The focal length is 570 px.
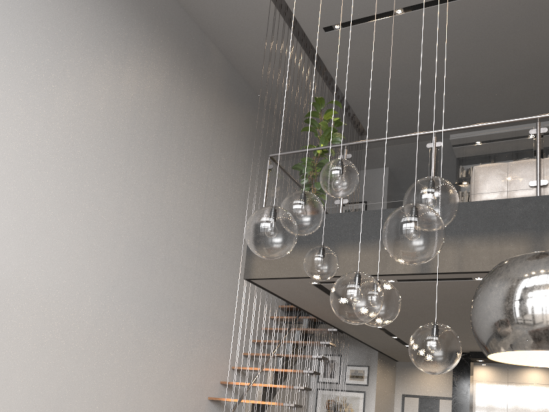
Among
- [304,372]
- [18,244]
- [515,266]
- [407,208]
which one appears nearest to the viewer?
[515,266]

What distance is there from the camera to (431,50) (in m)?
7.37

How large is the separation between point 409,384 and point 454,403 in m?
1.78

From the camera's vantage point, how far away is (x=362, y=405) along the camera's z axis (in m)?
8.96

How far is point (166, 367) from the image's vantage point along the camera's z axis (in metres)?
6.09

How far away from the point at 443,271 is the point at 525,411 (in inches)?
190

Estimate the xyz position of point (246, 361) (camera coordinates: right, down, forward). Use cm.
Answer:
(-39, 215, 765)

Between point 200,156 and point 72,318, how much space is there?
9.22ft

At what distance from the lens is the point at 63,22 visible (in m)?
5.37

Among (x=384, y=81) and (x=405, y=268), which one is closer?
(x=405, y=268)

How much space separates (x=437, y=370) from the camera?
8.09ft

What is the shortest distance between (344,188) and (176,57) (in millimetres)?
4971

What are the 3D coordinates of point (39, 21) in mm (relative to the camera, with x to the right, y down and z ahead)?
(-1997, -1540, 5129)

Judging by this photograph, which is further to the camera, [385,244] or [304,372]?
[304,372]

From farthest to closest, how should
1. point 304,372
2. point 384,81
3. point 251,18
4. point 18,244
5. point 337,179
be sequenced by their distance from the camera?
point 384,81 → point 251,18 → point 304,372 → point 18,244 → point 337,179

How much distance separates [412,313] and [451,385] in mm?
4255

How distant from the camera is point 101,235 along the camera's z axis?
5457mm

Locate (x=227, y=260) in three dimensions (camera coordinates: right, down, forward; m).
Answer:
(-0.62, 0.72, 7.46)

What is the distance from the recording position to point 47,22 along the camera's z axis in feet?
17.1

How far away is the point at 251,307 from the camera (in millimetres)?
7904

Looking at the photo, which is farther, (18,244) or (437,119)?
(437,119)

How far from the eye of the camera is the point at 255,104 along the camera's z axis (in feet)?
28.1

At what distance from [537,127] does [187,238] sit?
12.6 feet
